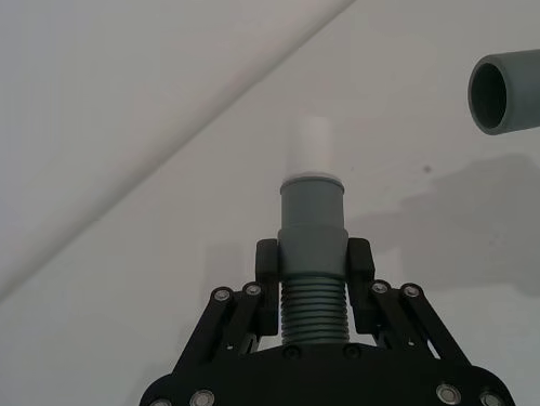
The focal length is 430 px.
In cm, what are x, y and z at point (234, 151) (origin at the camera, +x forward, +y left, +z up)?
(33.1, 2.7, 4.0)

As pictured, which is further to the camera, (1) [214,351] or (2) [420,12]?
(2) [420,12]

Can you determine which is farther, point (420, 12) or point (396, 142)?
point (420, 12)

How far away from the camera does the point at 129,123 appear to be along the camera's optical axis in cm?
34.0

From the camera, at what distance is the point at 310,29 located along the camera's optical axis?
41.2cm

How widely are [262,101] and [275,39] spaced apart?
7.8cm

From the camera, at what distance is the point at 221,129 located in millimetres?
347

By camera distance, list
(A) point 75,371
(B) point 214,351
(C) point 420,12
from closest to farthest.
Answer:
(B) point 214,351 → (A) point 75,371 → (C) point 420,12

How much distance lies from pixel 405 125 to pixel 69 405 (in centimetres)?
28.6

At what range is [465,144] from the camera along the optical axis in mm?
303

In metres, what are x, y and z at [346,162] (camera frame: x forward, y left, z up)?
(0.309, -0.057, 0.029)

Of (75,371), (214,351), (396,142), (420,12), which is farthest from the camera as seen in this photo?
(420,12)

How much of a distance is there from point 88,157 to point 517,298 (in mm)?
312

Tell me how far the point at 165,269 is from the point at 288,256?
148 millimetres

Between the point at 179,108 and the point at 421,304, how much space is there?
279mm

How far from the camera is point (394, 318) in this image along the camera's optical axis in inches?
5.17

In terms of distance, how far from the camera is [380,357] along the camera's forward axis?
0.11 metres

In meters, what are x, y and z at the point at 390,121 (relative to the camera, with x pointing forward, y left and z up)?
(0.326, -0.094, 0.063)

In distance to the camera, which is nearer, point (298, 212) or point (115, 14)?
point (298, 212)

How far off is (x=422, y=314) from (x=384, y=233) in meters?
0.14

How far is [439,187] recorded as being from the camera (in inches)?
11.25

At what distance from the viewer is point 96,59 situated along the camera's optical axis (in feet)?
0.97

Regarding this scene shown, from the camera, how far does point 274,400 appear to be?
0.10 m
